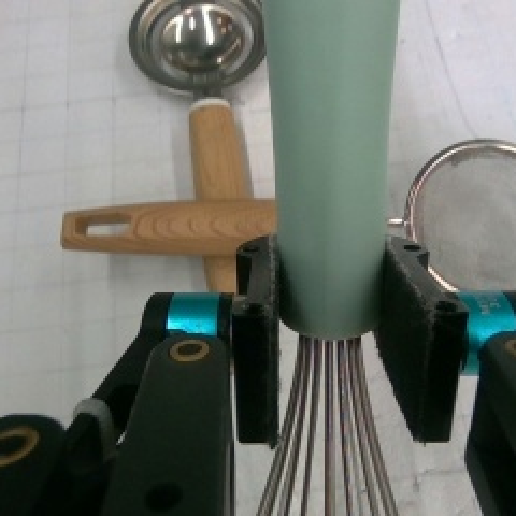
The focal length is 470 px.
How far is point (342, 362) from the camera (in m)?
0.101
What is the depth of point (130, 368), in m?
0.074
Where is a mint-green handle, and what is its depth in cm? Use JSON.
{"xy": [332, 37], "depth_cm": 7.6}
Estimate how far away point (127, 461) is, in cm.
5.0
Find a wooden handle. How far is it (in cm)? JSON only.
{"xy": [201, 228], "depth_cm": 18.1}
